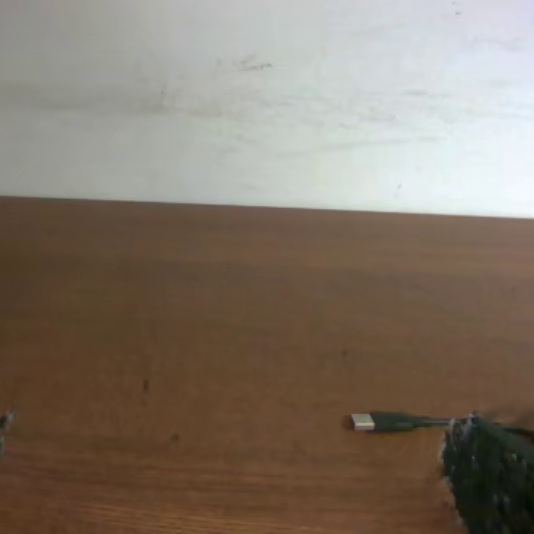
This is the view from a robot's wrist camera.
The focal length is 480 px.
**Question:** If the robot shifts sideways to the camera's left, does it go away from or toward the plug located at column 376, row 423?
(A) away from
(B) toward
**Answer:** A

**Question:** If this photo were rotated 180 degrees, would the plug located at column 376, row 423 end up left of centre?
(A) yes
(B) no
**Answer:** A

